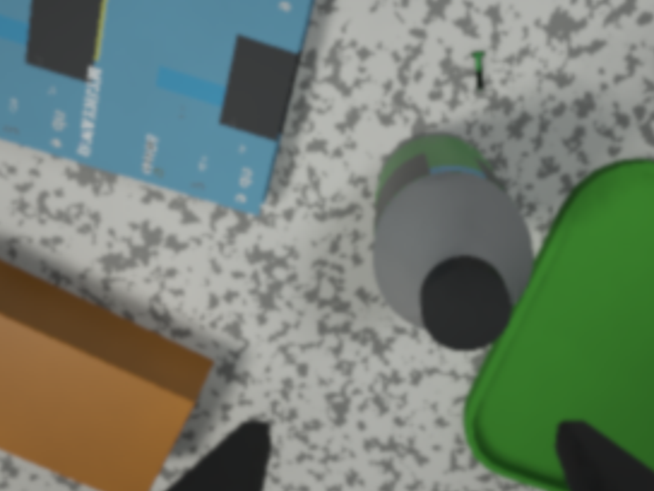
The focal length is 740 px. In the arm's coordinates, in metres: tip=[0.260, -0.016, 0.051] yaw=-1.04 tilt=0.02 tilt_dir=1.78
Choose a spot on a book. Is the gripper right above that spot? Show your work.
Book: pixel (97, 27)
Spot straight below the gripper: (402, 269)
Error right in the picture ≈ -0.140 m
Error up in the picture ≈ 0.078 m
Picture right, in the arm's axes = (cos(yaw), sin(yaw)) = (cos(-1.04), sin(-1.04)) = (0.506, -0.862)
Picture up, in the arm's axes = (-sin(yaw), cos(yaw)) = (0.862, 0.506)
Move = error right × picture right + error up × picture up = -0.140 × (0.506, -0.862) + 0.078 × (0.862, 0.506) = (-0.004, 0.160) m
New position = tip + move = (0.260, -0.016) + (-0.004, 0.160) = (0.256, 0.144) m
Length of the move = √((-0.004)² + 0.160²) = 0.160 m
Lined up (within 0.02 m)? 0.160 ≥ 0.02, so no
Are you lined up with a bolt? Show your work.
Bolt: pixel (479, 66)
Spot straight below the gripper: (402, 269)
Error right in the picture ≈ 0.040 m
Error up in the picture ≈ 0.061 m
Picture right, in the arm's axes = (cos(yaw), sin(yaw)) = (cos(-1.04), sin(-1.04)) = (0.506, -0.862)
Picture up, in the arm's axes = (-sin(yaw), cos(yaw)) = (0.862, 0.506)
Move = error right × picture right + error up × picture up = 0.040 × (0.506, -0.862) + 0.061 × (0.862, 0.506) = (0.073, -0.004) m
New position = tip + move = (0.260, -0.016) + (0.073, -0.004) = (0.333, -0.020) m
Length of the move = √(0.073² + (-0.004)²) = 0.073 m
Lined up (within 0.02 m)? 0.073 ≥ 0.02, so no
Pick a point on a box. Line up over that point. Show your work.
Box: pixel (42, 374)
Spot straight below the gripper: (402, 269)
Error right in the picture ≈ -0.185 m
Error up in the picture ≈ -0.088 m
Picture right, in the arm's axes = (cos(yaw), sin(yaw)) = (cos(-1.04), sin(-1.04)) = (0.506, -0.862)
Picture up, in the arm's axes = (-sin(yaw), cos(yaw)) = (0.862, 0.506)
Move = error right × picture right + error up × picture up = -0.185 × (0.506, -0.862) + (-0.088) × (0.862, 0.506) = (-0.169, 0.115) m
New position = tip + move = (0.260, -0.016) + (-0.169, 0.115) = (0.091, 0.099) m
Length of the move = √((-0.169)² + 0.115²) = 0.204 m
Lined up already (within 0.02 m)? 0.204 ≥ 0.02, so no
